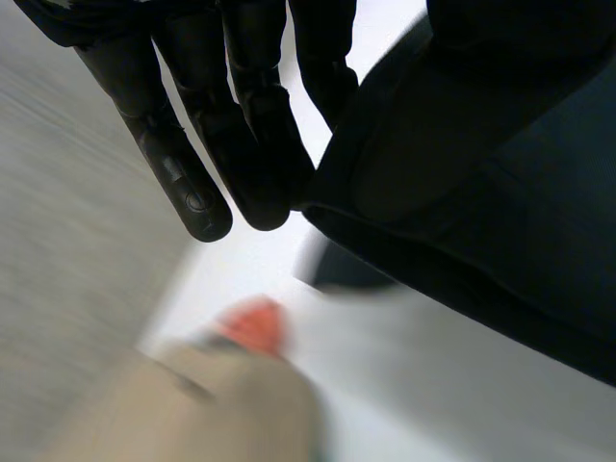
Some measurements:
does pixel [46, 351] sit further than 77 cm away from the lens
No
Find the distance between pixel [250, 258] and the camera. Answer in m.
About 0.489 m
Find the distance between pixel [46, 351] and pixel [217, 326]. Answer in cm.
About 26.2 cm
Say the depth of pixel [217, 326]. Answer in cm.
About 46.1 cm
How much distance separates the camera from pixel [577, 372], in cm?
About 18.4 cm
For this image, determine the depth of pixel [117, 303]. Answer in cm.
About 57.2 cm
